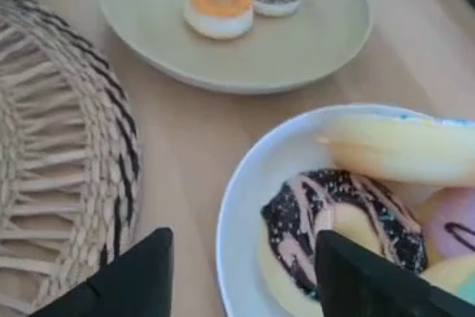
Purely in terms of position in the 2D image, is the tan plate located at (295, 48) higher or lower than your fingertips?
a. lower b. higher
b
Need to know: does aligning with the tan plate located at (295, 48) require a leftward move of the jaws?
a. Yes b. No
b
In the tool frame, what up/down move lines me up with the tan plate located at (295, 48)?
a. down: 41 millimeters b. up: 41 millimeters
b
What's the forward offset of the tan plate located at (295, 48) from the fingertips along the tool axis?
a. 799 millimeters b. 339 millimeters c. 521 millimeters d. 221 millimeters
d
